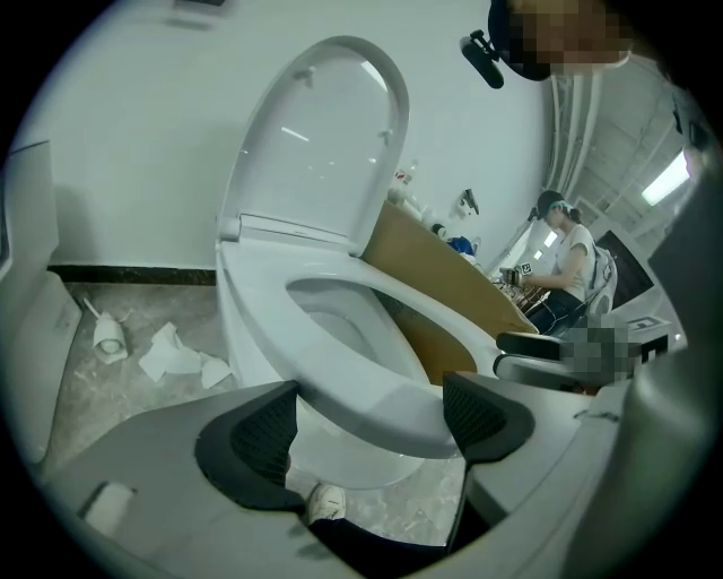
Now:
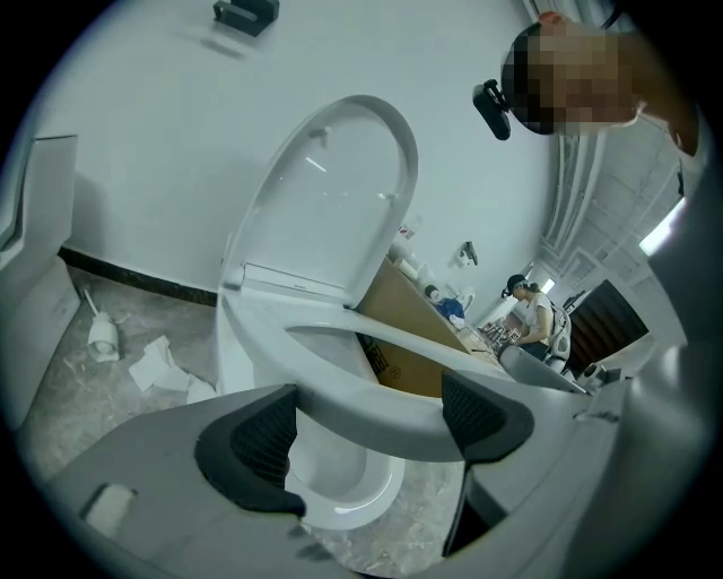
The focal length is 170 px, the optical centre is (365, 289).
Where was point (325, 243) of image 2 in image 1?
[322, 187]
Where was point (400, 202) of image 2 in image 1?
[394, 141]
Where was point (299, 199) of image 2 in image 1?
[290, 141]
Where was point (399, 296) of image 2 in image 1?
[406, 236]
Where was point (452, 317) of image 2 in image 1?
[463, 254]
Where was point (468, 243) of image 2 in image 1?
[467, 191]
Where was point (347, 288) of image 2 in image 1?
[350, 236]
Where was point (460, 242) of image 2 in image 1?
[460, 190]
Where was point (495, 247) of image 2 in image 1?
[495, 195]
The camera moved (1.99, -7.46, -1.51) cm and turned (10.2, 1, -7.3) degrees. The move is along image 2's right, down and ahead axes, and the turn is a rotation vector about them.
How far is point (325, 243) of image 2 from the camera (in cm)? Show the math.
Match in image 1: (322, 187)
Lens distortion: too large to triangulate
Estimated depth ≈ 43.4 cm
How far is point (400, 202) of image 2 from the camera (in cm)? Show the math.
Match in image 1: (394, 141)
Lens distortion: too large to triangulate
Estimated depth ≈ 47.0 cm
